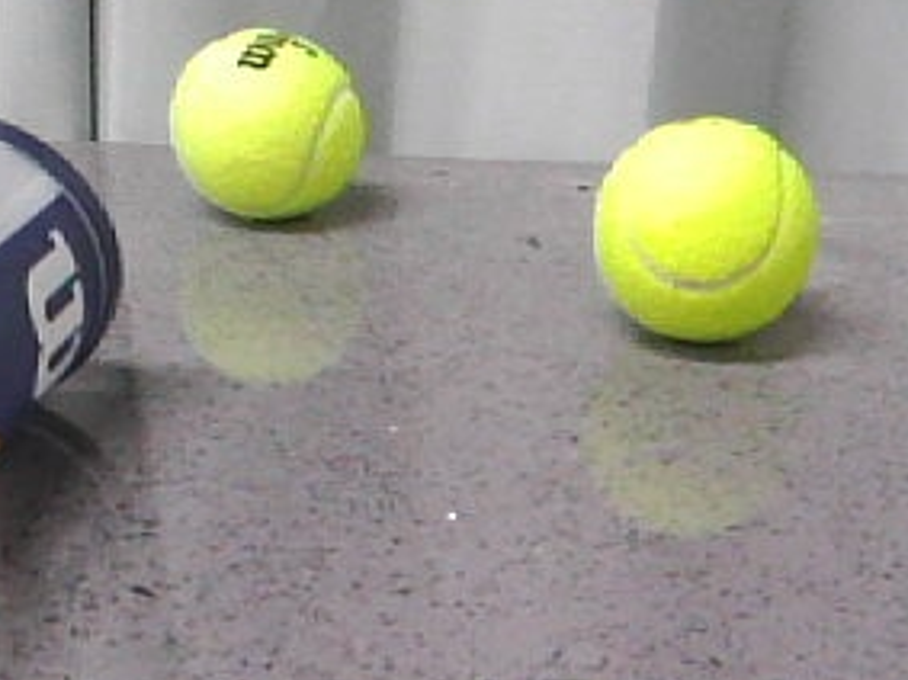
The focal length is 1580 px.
the tennis ball located at (707, 210) observed depth (inches): 17.5
estimated width of the tennis ball located at (707, 210) (inches): 2.5
